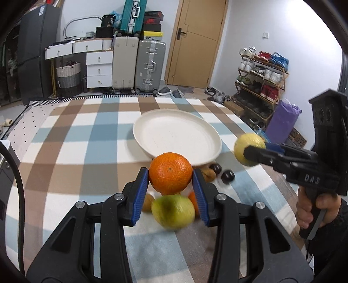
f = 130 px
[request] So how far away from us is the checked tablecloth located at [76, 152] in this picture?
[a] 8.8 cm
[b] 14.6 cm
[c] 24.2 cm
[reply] c
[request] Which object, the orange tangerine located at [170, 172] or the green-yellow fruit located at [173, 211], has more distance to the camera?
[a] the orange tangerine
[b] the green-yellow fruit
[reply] b
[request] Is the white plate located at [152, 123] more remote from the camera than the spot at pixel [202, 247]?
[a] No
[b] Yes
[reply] b
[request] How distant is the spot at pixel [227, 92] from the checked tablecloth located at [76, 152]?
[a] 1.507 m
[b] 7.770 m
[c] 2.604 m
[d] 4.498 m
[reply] c
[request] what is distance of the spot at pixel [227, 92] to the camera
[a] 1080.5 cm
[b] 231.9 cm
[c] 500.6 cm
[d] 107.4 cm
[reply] b
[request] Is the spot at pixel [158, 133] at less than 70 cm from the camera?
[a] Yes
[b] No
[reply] a
